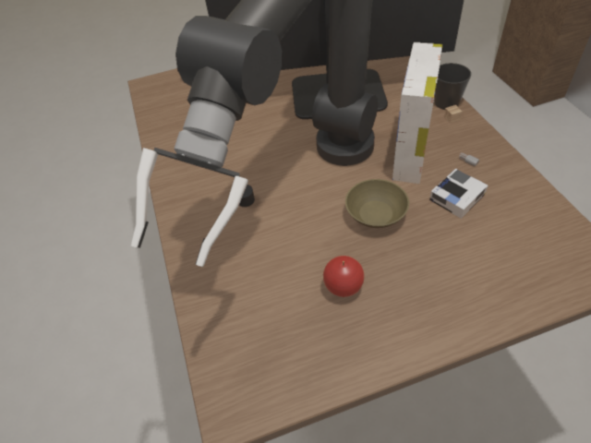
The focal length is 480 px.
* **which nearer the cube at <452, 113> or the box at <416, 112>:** the box
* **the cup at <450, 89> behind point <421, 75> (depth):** 21 cm
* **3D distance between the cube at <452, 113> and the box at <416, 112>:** 26 cm
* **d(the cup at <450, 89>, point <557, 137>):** 124 cm
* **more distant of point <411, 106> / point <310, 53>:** point <310, 53>
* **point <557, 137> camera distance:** 201 cm
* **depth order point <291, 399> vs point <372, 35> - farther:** point <372, 35>
